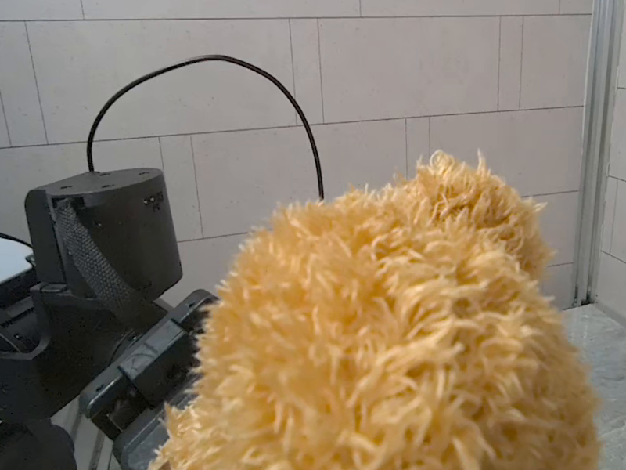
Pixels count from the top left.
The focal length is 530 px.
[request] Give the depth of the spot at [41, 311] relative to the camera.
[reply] 313 mm
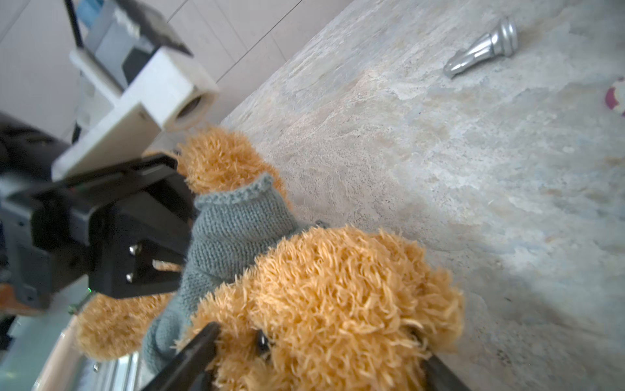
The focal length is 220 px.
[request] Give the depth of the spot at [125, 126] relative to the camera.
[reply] 112 mm
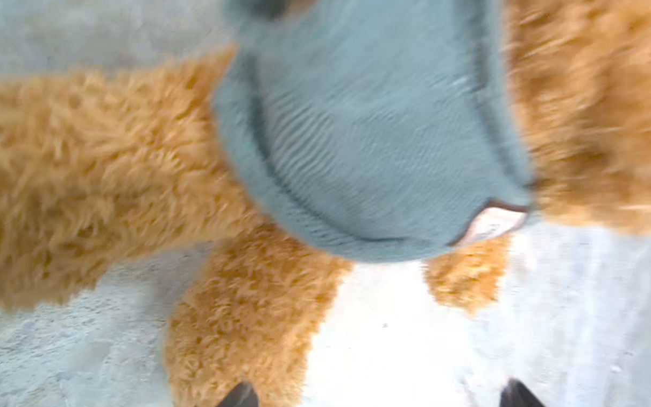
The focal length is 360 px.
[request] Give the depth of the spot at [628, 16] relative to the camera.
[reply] 87 mm
